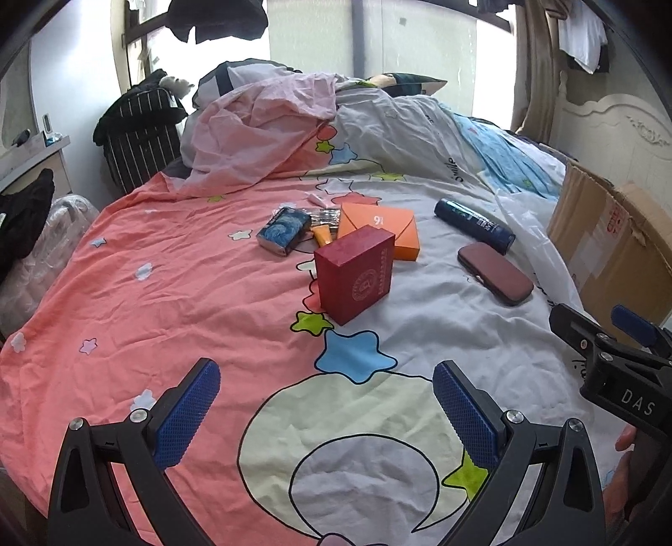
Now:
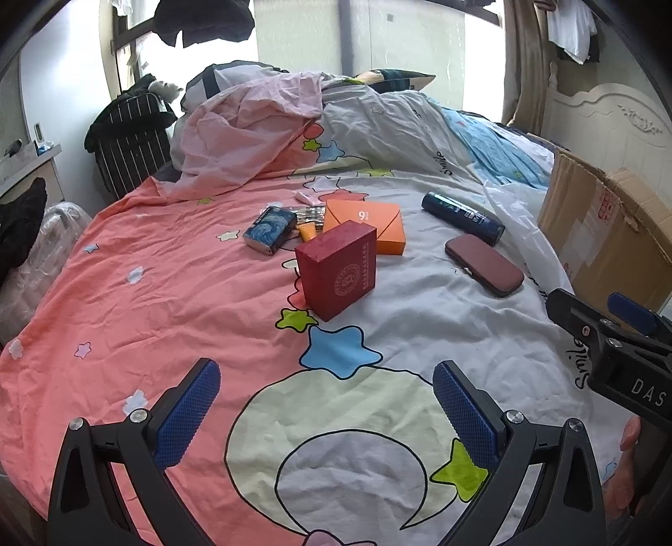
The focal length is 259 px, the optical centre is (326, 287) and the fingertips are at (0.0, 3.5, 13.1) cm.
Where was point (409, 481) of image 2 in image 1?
[421, 485]
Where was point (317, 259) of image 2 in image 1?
[337, 263]
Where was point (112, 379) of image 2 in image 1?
[118, 377]
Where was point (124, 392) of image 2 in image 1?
[131, 391]
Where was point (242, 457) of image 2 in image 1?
[255, 460]
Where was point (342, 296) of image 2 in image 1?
[359, 300]
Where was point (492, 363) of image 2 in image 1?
[501, 371]
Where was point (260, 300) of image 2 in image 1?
[274, 302]
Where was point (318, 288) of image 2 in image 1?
[335, 292]
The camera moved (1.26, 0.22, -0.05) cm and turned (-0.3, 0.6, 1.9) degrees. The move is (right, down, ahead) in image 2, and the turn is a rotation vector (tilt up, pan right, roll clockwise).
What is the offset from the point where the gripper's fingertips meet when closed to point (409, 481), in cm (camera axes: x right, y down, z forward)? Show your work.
Match in image 1: (421, 485)
Lens distortion: too large to triangulate
Depth by eye ≈ 13.6 cm
Right of the camera ≈ 5.8 cm
Down from the camera ≈ 13.5 cm
Offset = (right, down, depth) − fingertips = (5.8, 13.5, 13.6) − (0.0, 3.5, 13.1) = (5.8, 10.0, 0.5) cm
Between the fingers? no
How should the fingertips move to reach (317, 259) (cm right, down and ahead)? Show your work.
Match in image 1: (337, 263)
Lens distortion: small
Corrected for the turn = (337, 263) rotated by (0.3, -0.6, -1.9) degrees = (333, 261)
Parallax in x = 333 − 317 = 16 px
Pixels from centre = 333 − 326 = 7 px
Depth = (focal length × move right − pixels from centre × move ahead) ÷ parallax = (259 × 1.26 − 7 × (-0.05)) ÷ 16 = (326.34 − (-0.35)) ÷ 16 = 326.69 ÷ 16 = 20.4 cm
Right of the camera = (x − centre x) × depth ÷ focal length = (317 − 326) × 20.4 ÷ 259 = -0.7 cm
Down from the camera = (y − centre y) × depth ÷ focal length = (259 − 287) × 20.4 ÷ 259 = -2.2 cm
Offset = (right, down, depth) − fingertips = (-0.7, -2.2, 20.4) − (0.0, 3.5, 13.1) = (-0.7, -5.7, 7.3) cm
Between the fingers? no
